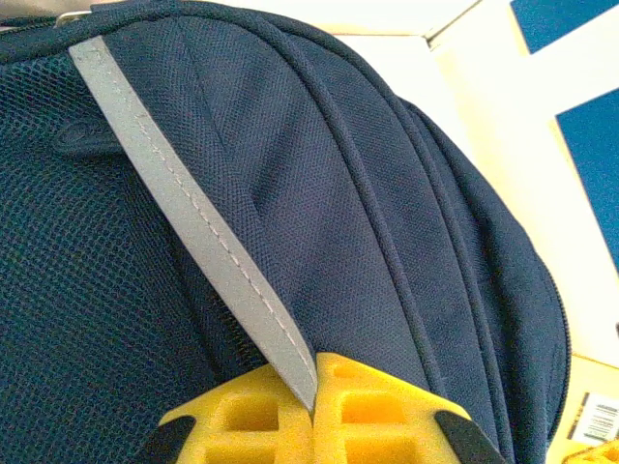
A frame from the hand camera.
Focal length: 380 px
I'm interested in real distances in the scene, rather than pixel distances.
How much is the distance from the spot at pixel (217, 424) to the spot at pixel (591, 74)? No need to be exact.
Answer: 76 centimeters.
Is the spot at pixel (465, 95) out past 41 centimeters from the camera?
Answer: Yes.
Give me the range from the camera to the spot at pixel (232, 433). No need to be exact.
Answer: 6 centimeters.
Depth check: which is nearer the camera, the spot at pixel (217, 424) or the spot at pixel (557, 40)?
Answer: The spot at pixel (217, 424).
